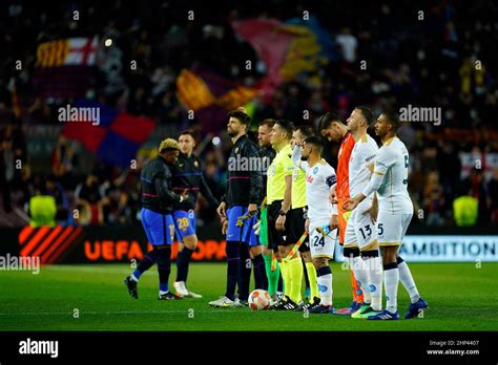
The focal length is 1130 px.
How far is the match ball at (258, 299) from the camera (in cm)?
1534.4
